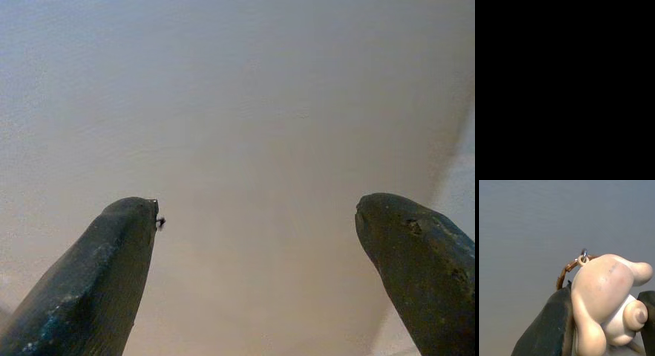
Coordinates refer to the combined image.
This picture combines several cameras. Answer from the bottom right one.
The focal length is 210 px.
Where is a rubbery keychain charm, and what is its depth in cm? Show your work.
Location: (605, 303)
Edge pixels: (572, 303), (647, 312)
Span in pixels = √((647 − 572)² + (312 − 303)²) = 76 px
Physical span ≈ 3.0 cm
Distance from the camera = focal length × physical span ÷ span in pixels = 210 × 3.0 ÷ 76 = 8.3 cm
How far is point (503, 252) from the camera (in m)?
0.187
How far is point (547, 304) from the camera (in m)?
0.081
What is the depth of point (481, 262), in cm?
18.1
